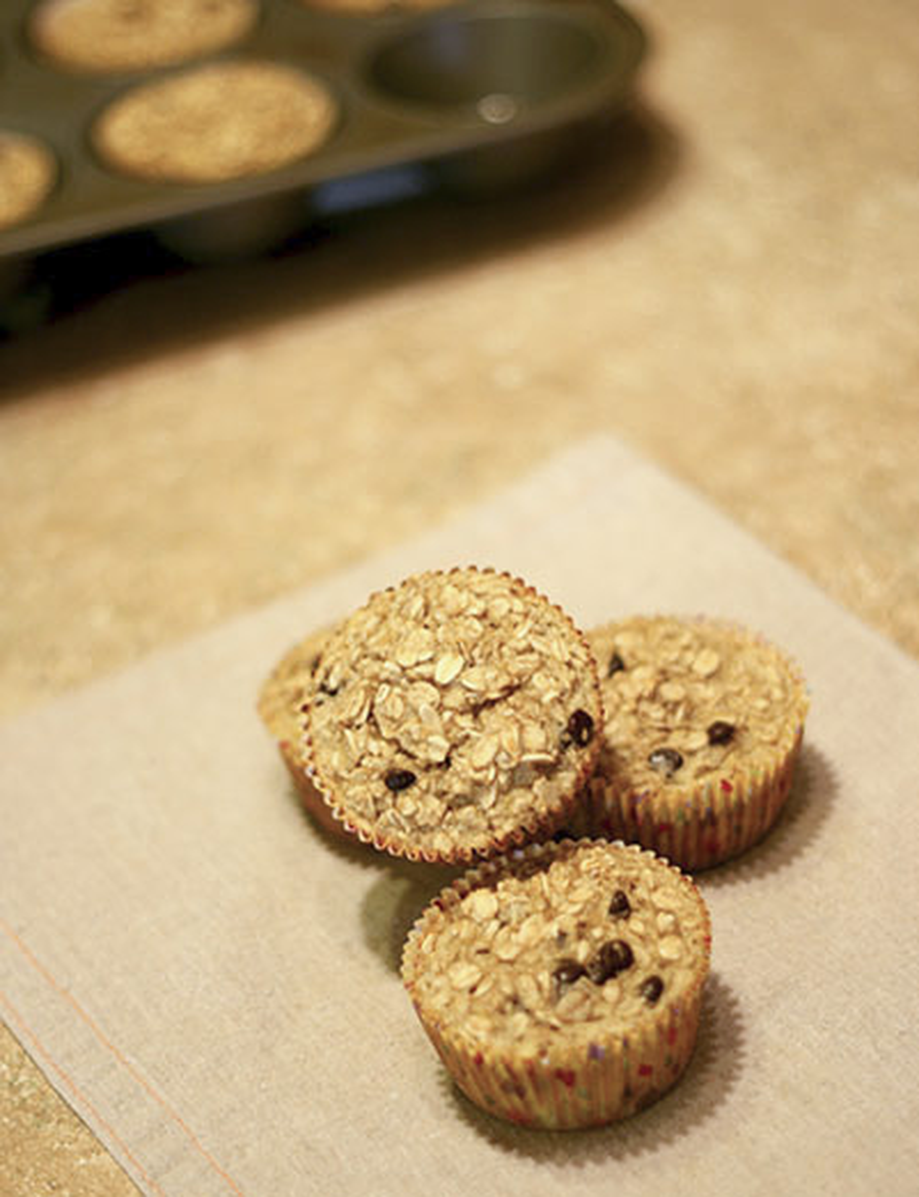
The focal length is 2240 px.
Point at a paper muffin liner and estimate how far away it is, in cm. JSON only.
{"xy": [564, 1062], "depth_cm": 50.1}
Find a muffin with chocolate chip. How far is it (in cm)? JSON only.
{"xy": [562, 982], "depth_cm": 50.9}
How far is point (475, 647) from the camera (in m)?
0.537
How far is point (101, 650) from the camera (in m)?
0.695
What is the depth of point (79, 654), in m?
0.693
